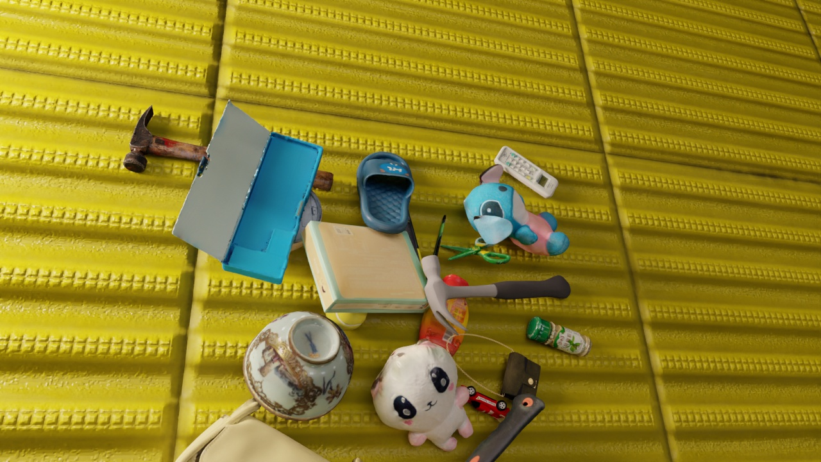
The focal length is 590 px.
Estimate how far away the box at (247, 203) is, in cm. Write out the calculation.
Edge pixels: (281, 135), (223, 270)
Physical size across the line of sight ≈ 22.2 cm
Apparent size = √((281 - 223)² + (270 - 135)²) = 147 px
Depth = focal length × physical size / apparent size = 590 × 22.2 / 147 = 89.1 cm
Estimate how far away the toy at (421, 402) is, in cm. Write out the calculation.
Edge pixels: (421, 340), (421, 444)
Physical size across the line of sight ≈ 15.6 cm
Apparent size = 444 - 340 = 104 px
Depth = focal length × physical size / apparent size = 590 × 15.6 / 104 = 88.5 cm
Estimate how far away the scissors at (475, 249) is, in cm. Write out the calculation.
Edge pixels: (441, 245), (510, 259)
Physical size across the line of sight ≈ 12.5 cm
Apparent size = √((510 - 441)² + (259 - 245)²) = 70 px
Depth = focal length × physical size / apparent size = 590 × 12.5 / 70 = 105.4 cm
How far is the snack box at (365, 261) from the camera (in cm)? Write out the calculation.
Edge pixels: (310, 267), (421, 267)
Physical size across the line of sight ≈ 17.3 cm
Apparent size = 421 - 310 = 111 px
Depth = focal length × physical size / apparent size = 590 × 17.3 / 111 = 92.0 cm
